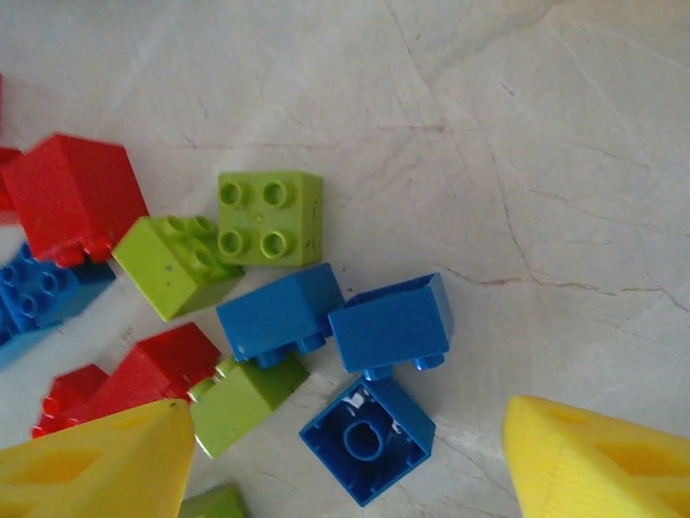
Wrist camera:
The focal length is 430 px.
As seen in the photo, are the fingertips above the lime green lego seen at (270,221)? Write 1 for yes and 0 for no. 0
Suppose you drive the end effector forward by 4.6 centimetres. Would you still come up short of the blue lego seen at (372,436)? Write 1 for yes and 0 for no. 0
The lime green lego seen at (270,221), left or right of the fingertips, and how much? left: 2.5 centimetres
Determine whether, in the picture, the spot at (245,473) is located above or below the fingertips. below
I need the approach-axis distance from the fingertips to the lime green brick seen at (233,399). 3.5 centimetres
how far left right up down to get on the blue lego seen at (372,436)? right: 0.9 centimetres, down: 4.5 centimetres
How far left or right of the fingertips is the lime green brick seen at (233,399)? left: 3.6 centimetres
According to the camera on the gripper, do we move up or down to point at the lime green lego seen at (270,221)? up
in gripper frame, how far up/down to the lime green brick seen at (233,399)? down: 2.9 centimetres
